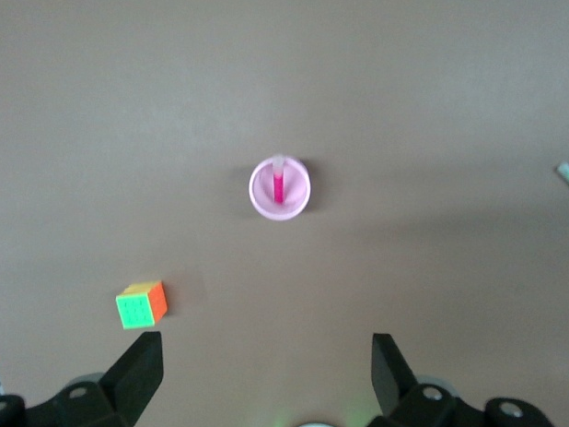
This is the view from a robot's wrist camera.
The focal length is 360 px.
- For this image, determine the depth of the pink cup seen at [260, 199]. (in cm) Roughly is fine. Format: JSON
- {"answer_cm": 56}
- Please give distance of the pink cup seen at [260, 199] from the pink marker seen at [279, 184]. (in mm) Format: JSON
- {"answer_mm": 38}
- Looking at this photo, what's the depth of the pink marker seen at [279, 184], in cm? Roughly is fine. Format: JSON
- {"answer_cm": 56}
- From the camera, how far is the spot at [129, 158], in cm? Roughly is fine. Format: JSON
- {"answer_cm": 63}
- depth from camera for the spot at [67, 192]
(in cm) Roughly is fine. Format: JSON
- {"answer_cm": 65}
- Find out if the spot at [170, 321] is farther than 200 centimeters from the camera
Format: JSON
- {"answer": false}
